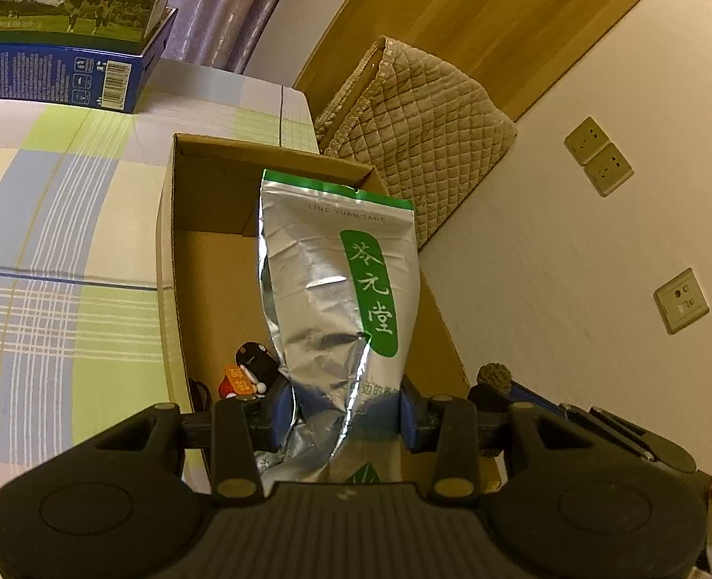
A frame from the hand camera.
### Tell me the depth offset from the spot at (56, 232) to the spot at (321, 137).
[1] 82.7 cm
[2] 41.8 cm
2

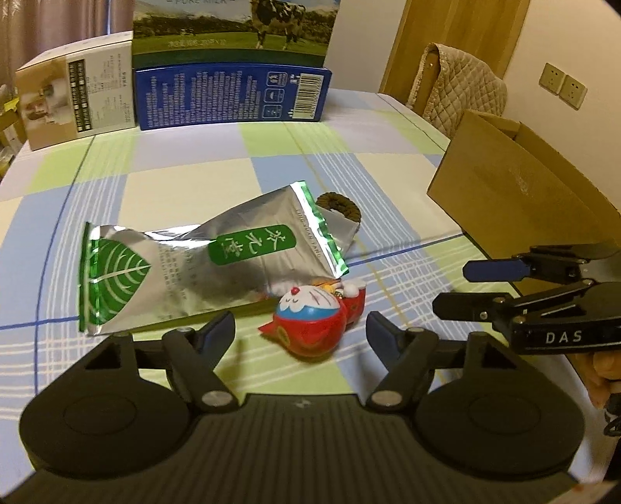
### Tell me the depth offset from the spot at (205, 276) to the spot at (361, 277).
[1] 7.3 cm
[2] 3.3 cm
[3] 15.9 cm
1

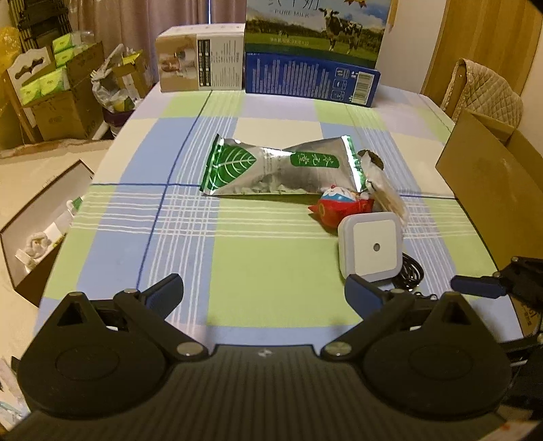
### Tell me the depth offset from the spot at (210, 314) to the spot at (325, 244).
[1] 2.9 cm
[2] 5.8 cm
2

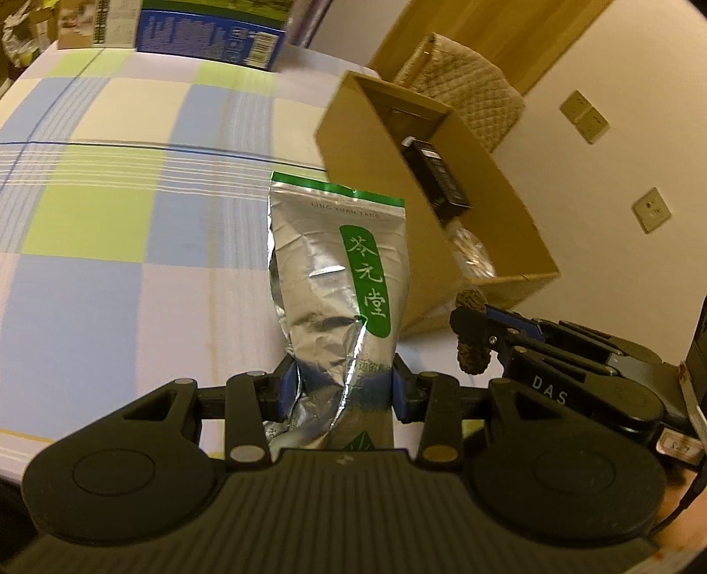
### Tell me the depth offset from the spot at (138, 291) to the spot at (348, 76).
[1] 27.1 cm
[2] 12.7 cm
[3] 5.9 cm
2

